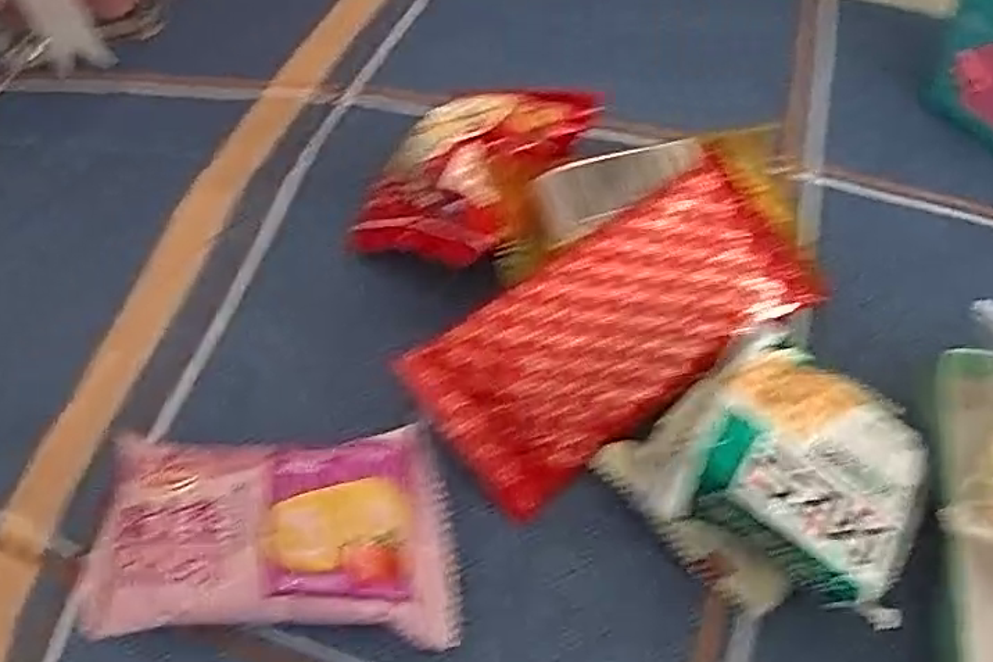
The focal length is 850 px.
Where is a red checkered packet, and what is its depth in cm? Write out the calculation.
Pixel: (591, 347)
Edge pixels: (452, 447), (762, 215)
Apparent span = sqrt((762 - 452)**2 + (447 - 215)**2) = 387 px
Actual span ~ 11.7 cm
Depth = focal length * actual span / apparent span = 850 * 11.7 / 387 = 25.7 cm
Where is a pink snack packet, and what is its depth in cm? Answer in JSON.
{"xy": [214, 535], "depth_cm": 21.5}
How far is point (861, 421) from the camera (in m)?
0.218
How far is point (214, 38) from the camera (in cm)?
38.3
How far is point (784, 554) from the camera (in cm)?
20.8
